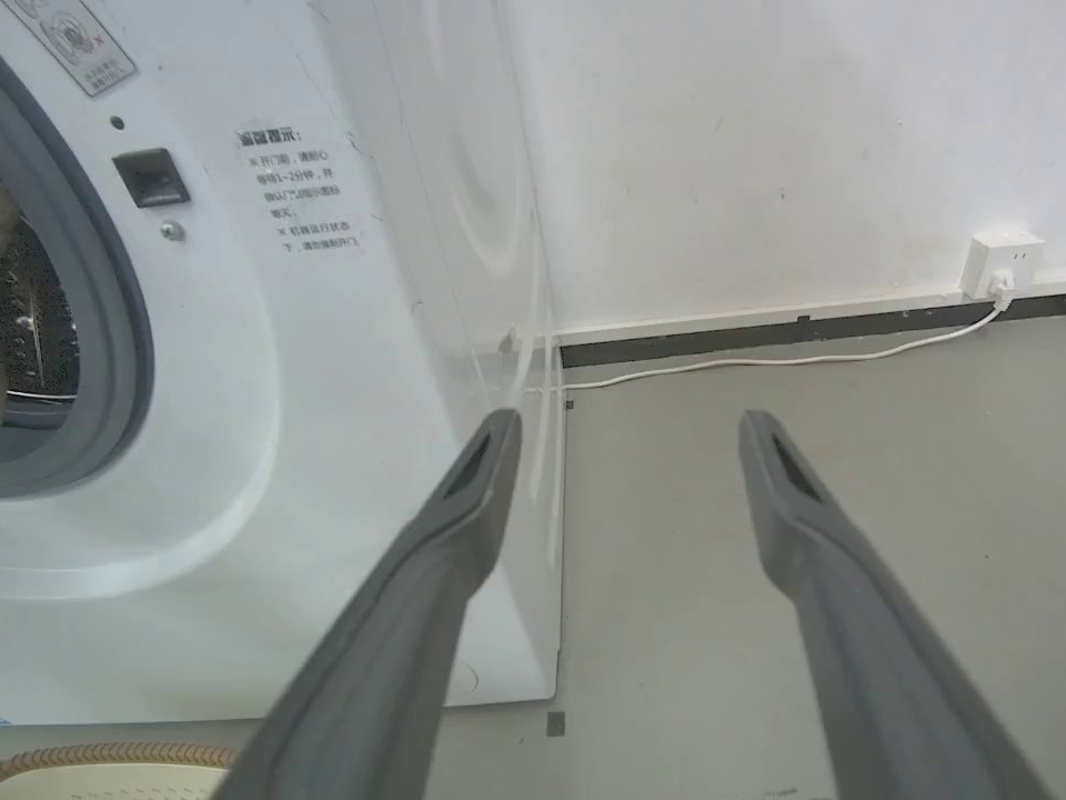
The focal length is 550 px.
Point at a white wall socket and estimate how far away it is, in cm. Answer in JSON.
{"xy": [1006, 248], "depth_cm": 79.7}
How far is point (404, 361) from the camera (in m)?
0.251
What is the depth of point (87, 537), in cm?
34.5
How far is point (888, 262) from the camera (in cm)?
82.6
